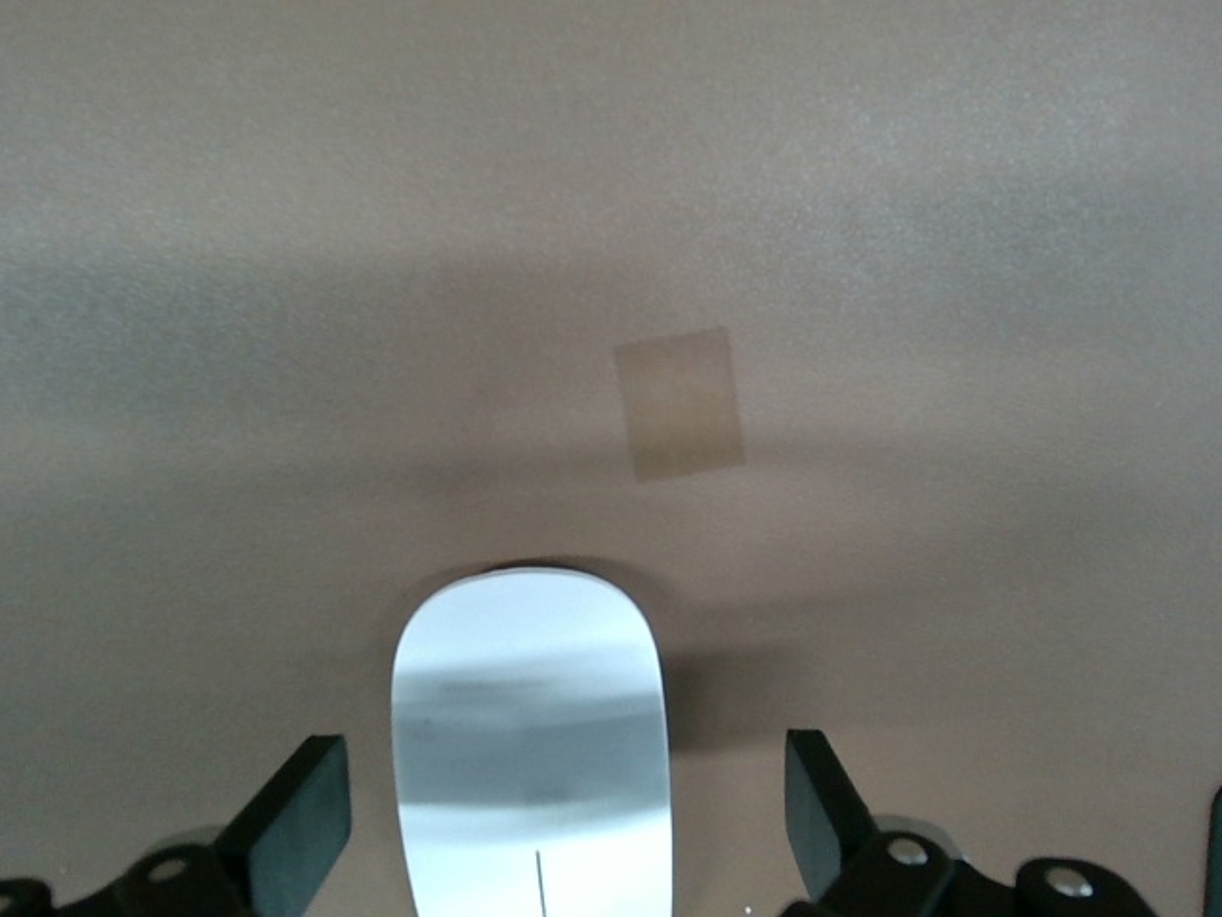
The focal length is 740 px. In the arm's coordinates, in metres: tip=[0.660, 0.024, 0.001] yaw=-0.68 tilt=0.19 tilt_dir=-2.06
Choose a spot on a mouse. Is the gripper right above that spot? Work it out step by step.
Mouse: at (533, 747)
Spot straight below the gripper: (570, 746)
Error right in the picture: about -0.009 m
Error up in the picture: about -0.001 m
Picture right, in the arm's axes = (cos(yaw), sin(yaw)) = (cos(-0.68), sin(-0.68)) = (0.778, -0.629)
Picture up, in the arm's axes = (-sin(yaw), cos(yaw)) = (0.629, 0.778)
Move = error right * picture right + error up * picture up = -0.009 * (0.778, -0.629) + (-0.001) * (0.629, 0.778) = (-0.008, 0.005) m
Goal = tip + move = (0.660, 0.024) + (-0.008, 0.005) = (0.652, 0.029) m
Distance to move = sqrt((-0.008)^2 + 0.005^2) = 0.009 m
Lined up (within 0.02 m)? 0.009 < 0.02, so yes
